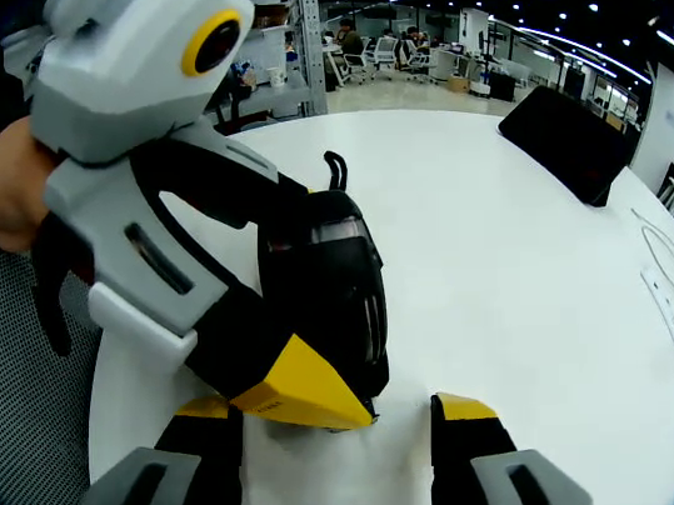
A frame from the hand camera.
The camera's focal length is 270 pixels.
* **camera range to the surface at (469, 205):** 0.234 meters.
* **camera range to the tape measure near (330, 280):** 0.086 meters.
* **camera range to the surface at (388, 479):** 0.094 meters.
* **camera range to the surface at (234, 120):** 0.796 meters.
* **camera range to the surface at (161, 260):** 0.061 meters.
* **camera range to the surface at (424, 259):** 0.191 meters.
